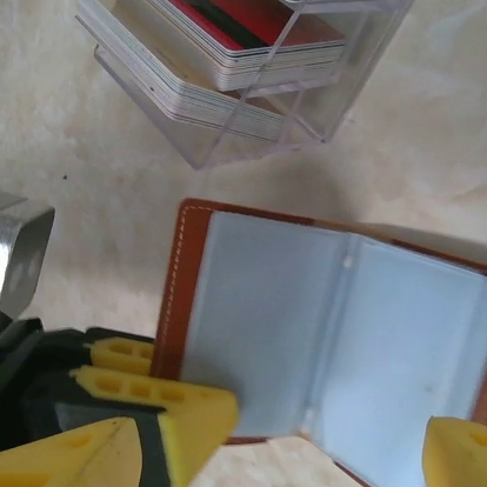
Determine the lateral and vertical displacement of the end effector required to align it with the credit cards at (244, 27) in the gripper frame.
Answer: 0.01 m left, 0.08 m up.
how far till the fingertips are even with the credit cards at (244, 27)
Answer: Around 0.12 m.
